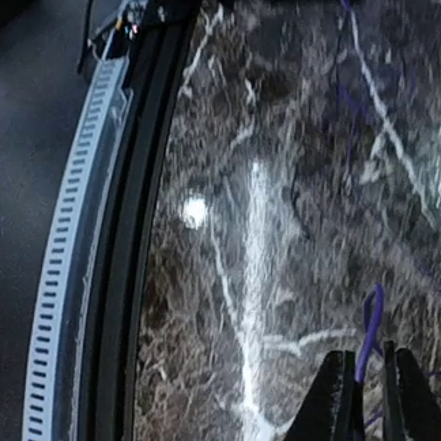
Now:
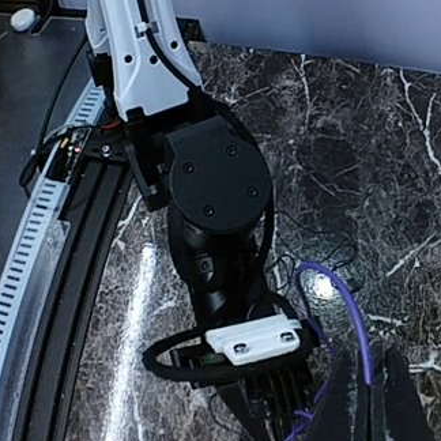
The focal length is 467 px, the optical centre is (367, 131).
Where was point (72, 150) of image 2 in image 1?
[129, 28]
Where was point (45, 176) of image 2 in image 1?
[104, 60]
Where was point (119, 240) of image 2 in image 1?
[185, 87]
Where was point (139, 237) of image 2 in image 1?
[207, 79]
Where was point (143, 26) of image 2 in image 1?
out of view
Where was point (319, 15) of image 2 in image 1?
out of view
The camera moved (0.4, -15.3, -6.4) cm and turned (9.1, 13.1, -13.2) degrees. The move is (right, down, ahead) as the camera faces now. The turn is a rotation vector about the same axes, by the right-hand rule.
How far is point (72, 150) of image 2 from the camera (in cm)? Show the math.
In image 1: (129, 28)
Lens distortion: too large to triangulate
Estimated depth ≈ 52.9 cm
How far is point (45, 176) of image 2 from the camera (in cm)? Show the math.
In image 1: (104, 60)
Lens distortion: too large to triangulate
Estimated depth ≈ 50.0 cm
